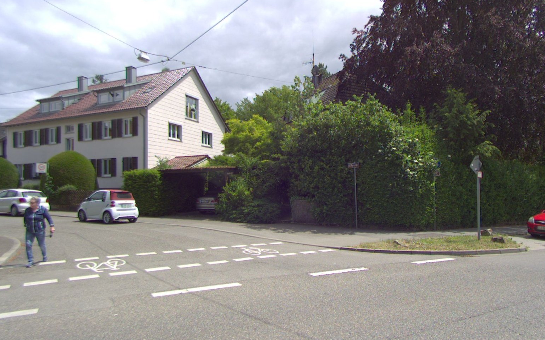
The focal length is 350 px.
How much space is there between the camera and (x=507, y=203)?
17.8 metres

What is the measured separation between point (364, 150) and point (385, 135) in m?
1.10

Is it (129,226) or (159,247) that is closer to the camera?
(159,247)

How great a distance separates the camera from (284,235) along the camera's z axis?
12.3 metres

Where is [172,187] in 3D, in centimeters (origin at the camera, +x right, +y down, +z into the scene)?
(-588, 99, 2092)

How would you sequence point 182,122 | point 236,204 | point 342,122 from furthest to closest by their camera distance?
point 182,122 > point 236,204 > point 342,122

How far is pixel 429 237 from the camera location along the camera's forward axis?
10.9m

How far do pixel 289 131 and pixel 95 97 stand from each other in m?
18.9

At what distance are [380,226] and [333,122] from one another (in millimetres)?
5045

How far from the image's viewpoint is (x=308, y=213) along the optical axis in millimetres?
16328

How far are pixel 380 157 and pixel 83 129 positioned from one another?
80.3 feet

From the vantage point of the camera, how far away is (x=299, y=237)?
11837 millimetres

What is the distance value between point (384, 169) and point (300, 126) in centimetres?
493

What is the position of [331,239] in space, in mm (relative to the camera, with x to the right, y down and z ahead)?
(1905, 2162, 11134)

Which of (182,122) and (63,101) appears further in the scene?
(63,101)

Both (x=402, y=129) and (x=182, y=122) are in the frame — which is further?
(x=182, y=122)

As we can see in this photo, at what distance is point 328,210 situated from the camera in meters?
15.9

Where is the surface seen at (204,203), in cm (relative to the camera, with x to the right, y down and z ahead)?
(-385, 188, 2012)

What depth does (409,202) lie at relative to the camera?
1462 cm

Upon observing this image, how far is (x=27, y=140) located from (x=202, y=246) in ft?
98.4

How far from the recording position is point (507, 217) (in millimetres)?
17658

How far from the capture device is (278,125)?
18.8m

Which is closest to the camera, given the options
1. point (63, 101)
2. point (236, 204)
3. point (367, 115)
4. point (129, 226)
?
point (129, 226)
